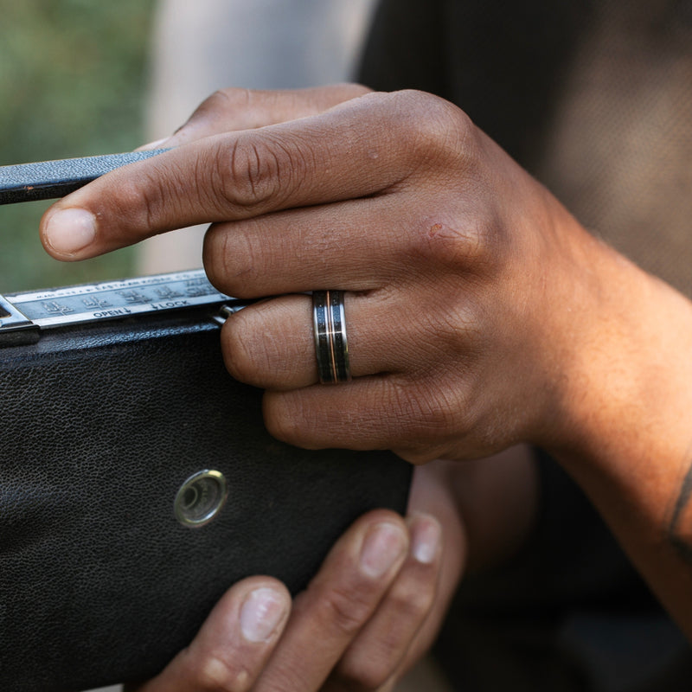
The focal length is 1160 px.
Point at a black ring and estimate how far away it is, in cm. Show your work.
Location: (330, 336)
Edge pixels: (326, 291), (335, 383)
Size in pixels = √((335 - 326)² + (383 - 291)²) = 92 px
True size ≈ 2.0 cm
Distance from the camera = focal length × true size / size in pixels = 1160 × 2.0 / 92 = 25.2 cm
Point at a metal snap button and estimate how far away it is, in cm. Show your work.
Location: (201, 498)
Edge pixels: (182, 523), (221, 472)
Size in pixels = √((221 - 182)² + (523 - 472)²) = 64 px
True size ≈ 1.5 cm
Distance from the camera = focal length × true size / size in pixels = 1160 × 1.5 / 64 = 27.2 cm
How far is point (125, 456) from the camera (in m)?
0.255
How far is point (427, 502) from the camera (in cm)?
36.0
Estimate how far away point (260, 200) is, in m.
0.234
